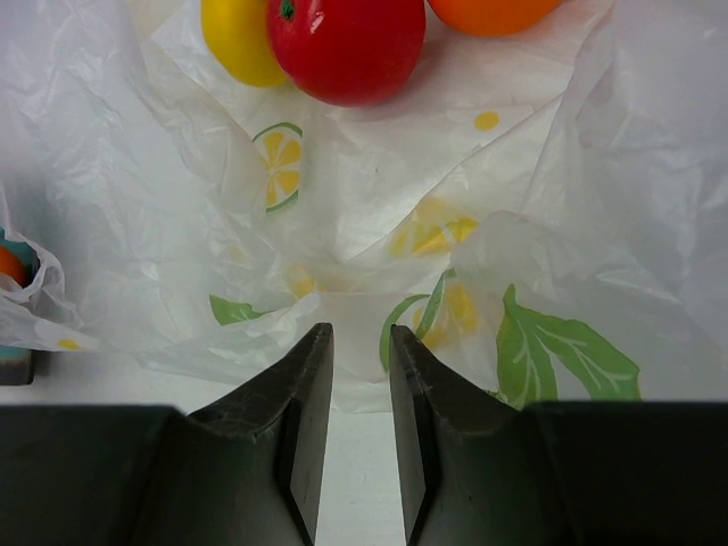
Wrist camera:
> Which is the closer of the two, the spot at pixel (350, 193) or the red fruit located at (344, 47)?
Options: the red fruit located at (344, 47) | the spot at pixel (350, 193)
the red fruit located at (344, 47)
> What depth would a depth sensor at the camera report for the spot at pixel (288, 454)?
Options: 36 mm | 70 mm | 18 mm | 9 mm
70 mm
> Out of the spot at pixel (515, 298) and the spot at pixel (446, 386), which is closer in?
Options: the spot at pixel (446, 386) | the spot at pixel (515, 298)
the spot at pixel (446, 386)
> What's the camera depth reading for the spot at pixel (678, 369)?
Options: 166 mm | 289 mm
166 mm
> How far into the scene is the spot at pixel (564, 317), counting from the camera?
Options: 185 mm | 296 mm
185 mm
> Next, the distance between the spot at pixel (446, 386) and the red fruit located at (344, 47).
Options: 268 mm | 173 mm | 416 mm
173 mm
